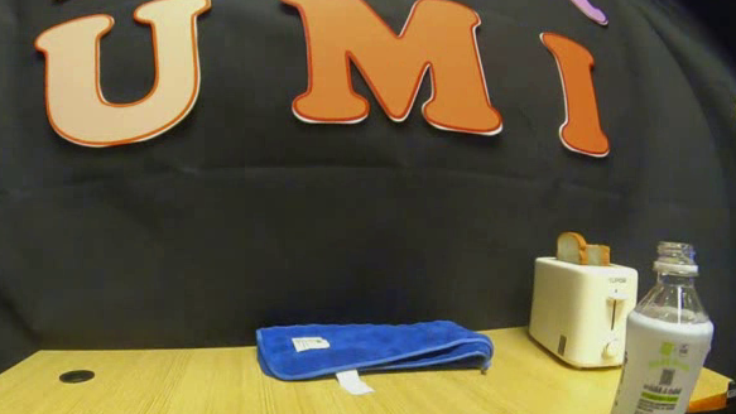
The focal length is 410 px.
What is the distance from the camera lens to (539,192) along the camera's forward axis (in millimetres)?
688

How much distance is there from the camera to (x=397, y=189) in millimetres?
669

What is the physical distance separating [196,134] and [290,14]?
299 millimetres

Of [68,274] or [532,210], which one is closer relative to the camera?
[68,274]

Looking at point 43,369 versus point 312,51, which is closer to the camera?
point 43,369

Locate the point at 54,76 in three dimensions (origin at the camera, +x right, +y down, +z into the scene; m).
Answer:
(-0.481, -0.300, 0.515)

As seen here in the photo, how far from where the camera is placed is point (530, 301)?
730 millimetres

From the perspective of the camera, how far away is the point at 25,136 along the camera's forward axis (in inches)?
19.34

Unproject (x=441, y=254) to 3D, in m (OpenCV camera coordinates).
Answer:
(0.127, 0.083, 0.686)

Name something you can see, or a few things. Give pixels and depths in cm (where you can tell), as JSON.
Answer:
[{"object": "bottle", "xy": [646, 388]}, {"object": "blue folded towel", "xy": [371, 348], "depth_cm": 56.6}]

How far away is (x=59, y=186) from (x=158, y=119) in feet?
0.675

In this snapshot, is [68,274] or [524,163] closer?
[68,274]

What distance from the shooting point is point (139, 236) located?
22.19 inches

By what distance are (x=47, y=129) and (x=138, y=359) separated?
477mm

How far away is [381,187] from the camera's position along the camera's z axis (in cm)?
66.3

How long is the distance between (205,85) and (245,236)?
290mm

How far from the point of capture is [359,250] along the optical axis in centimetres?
65.9

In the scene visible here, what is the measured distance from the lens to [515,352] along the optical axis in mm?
611
